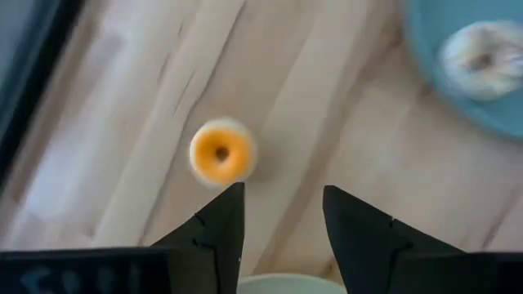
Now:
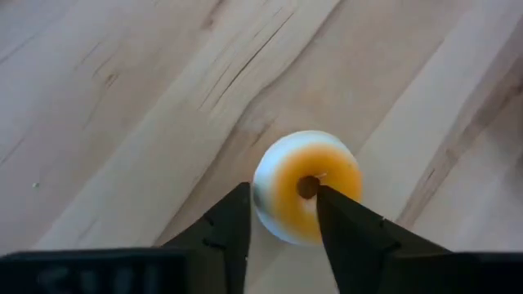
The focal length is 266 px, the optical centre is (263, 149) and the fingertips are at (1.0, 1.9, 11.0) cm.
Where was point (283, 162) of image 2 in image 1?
[195, 144]
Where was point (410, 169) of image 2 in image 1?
[308, 127]
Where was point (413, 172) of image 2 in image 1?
[312, 129]
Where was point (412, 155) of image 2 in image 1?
[307, 117]
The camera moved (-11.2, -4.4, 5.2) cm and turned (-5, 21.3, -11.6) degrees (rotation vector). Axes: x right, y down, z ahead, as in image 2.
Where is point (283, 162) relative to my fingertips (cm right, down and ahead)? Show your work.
Same point in image 1: (195, 144)
Lens distortion: small
Without the rotation = (195, 144) rotated by (5, -21.3, 11.6) degrees = (78, 90)
Parallax in x = 78 − 283 = -205 px
Pixels from centre = 78 − 263 = -185 px
Depth = (focal length × move right − pixels from centre × move ahead) / parallax = (266 × (-11.2) − (-185) × 5.2) / (-205) = (-2979.2 − (-962)) / (-205) = -2017.2 / (-205) = 9.8 cm
Right of the camera = (x − centre x) × depth / focal length = (283 − 263) × 9.8 / 266 = 0.7 cm
Down from the camera = (y − centre y) × depth / focal length = (162 − 149) × 9.8 / 266 = 0.5 cm
Offset = (right, down, depth) − fingertips = (0.7, 0.5, 9.8) − (1.0, 1.9, 11.0) = (-0.3, -1.4, -1.2) cm
Would closing now pinch that exact spot? maybe
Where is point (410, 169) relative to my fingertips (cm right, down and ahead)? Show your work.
Same point in image 1: (308, 127)
Lens distortion: small
Without the rotation = (308, 127) rotated by (5, -21.3, 11.6) degrees = (215, 103)
Parallax in x = 215 − 410 = -195 px
Pixels from centre = 215 − 263 = -48 px
Depth = (focal length × move right − pixels from centre × move ahead) / parallax = (266 × (-11.2) − (-48) × 5.2) / (-195) = (-2979.2 − (-249.6)) / (-195) = -2729.6 / (-195) = 14.0 cm
Right of the camera = (x − centre x) × depth / focal length = (410 − 263) × 14.0 / 266 = 7.7 cm
Down from the camera = (y − centre y) × depth / focal length = (169 − 149) × 14.0 / 266 = 1.1 cm
Offset = (right, down, depth) − fingertips = (7.7, 1.1, 14.0) − (1.0, 1.9, 11.0) = (6.7, -0.8, 3.0) cm
Would closing now pinch that exact spot? no
